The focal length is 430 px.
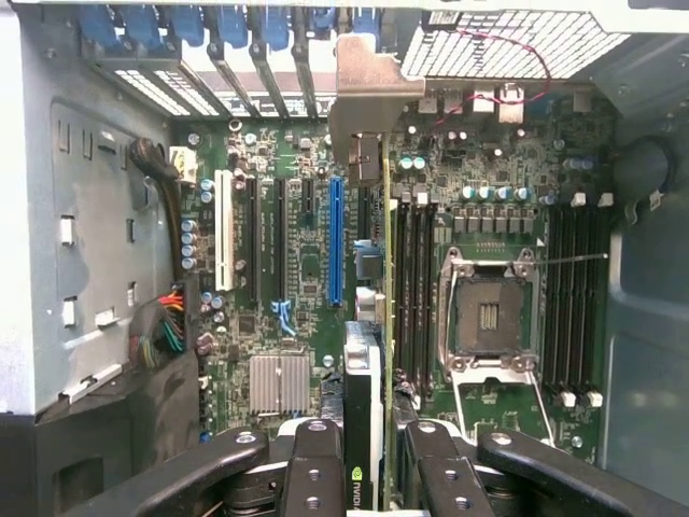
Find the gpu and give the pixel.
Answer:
(369, 355)

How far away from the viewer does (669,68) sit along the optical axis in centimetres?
21.5

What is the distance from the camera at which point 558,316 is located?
1.054 ft

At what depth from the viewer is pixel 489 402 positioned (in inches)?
12.85

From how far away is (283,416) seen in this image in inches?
12.70

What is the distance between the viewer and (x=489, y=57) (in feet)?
0.797

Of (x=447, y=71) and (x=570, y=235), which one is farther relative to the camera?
(x=570, y=235)

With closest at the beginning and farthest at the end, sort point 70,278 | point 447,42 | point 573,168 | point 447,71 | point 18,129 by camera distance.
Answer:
1. point 18,129
2. point 70,278
3. point 447,42
4. point 447,71
5. point 573,168

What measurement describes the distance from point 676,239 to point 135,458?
13.19 inches

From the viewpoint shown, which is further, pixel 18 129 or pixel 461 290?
pixel 461 290

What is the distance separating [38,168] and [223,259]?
140 mm

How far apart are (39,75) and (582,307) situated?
0.360 m

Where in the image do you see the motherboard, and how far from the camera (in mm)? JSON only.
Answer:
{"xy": [306, 276], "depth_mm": 318}

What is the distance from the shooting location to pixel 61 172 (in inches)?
7.56

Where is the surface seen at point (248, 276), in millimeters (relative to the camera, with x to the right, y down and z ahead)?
(-70, 9, 313)

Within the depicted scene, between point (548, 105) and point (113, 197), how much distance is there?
0.978ft

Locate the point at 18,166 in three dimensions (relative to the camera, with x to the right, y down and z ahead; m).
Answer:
(-0.132, -0.039, 0.170)

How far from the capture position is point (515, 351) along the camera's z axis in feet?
1.055

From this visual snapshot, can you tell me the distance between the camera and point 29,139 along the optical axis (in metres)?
0.173

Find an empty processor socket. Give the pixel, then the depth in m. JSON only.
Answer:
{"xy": [491, 319], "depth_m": 0.321}
